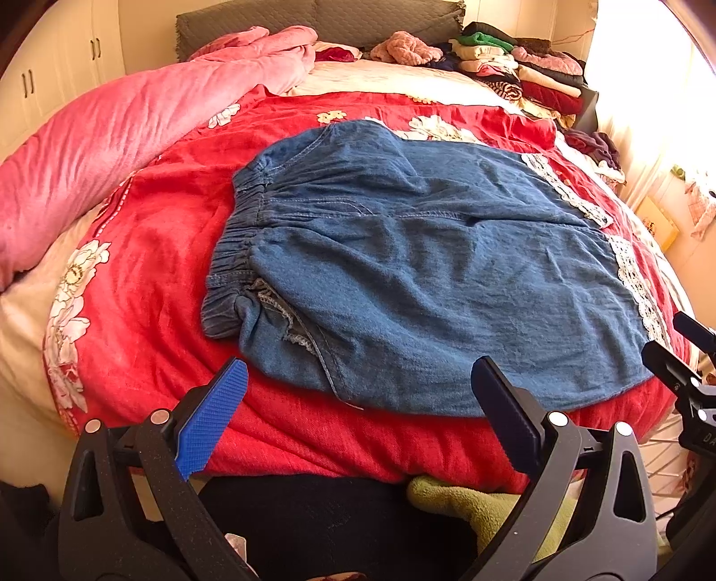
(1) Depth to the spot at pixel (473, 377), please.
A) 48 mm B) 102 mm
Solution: B
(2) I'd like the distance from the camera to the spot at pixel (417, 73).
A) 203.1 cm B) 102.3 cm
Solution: B
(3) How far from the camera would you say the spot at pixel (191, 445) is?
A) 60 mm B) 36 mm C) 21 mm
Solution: A
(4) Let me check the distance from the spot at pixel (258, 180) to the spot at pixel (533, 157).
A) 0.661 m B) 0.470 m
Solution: B
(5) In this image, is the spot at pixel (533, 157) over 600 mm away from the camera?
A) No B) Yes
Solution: A
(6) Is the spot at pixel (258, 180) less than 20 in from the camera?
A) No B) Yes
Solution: B
